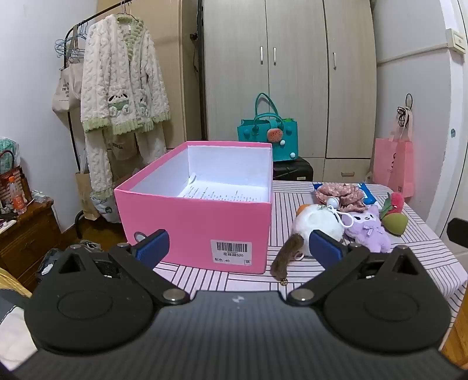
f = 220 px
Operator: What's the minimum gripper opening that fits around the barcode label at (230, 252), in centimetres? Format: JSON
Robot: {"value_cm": 5.2}
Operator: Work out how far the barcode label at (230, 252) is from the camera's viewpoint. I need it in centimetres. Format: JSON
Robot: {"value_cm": 26.3}
